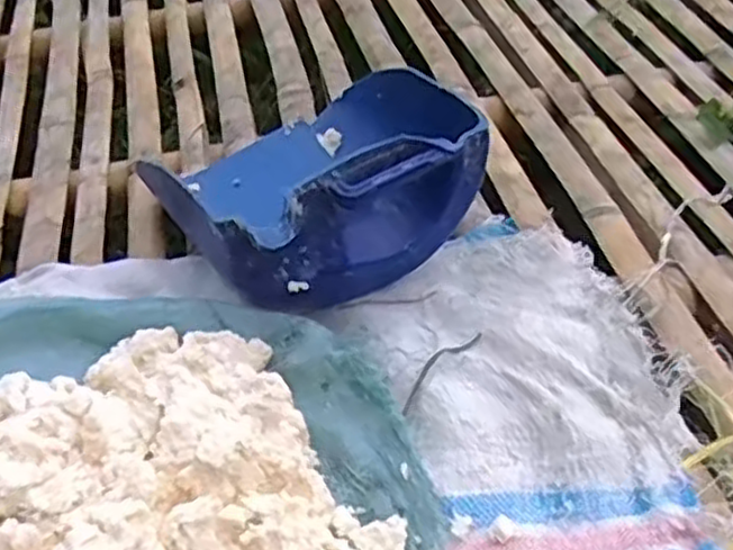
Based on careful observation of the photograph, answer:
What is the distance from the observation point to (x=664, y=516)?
608 millimetres

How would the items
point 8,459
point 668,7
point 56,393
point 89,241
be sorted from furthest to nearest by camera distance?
point 668,7, point 89,241, point 56,393, point 8,459

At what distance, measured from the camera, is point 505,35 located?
1.160 metres

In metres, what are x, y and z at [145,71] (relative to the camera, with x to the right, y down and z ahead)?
(-0.317, -0.292, 1.166)

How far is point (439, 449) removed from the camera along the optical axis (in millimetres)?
657

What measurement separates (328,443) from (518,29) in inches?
28.72

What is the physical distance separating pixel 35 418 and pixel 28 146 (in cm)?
56.9

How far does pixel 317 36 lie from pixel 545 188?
462 millimetres

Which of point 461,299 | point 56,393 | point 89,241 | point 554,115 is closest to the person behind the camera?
point 56,393

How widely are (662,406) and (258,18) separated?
85.6cm

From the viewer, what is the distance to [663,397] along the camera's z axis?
2.232ft

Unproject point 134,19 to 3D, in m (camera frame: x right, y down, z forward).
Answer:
(-0.364, -0.400, 1.275)

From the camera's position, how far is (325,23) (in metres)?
1.215

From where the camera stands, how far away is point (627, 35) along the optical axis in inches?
44.28

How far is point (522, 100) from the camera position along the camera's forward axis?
103.0cm

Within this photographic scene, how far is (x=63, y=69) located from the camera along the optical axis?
1182mm

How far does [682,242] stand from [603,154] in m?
0.171

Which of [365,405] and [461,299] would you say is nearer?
[365,405]

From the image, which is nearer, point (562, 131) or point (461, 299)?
point (461, 299)

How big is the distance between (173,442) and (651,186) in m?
0.585

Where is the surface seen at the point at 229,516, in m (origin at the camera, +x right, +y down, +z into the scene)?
(-0.097, 0.172, 0.583)

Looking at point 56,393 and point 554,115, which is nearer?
point 56,393

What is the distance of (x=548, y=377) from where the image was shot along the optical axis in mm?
709
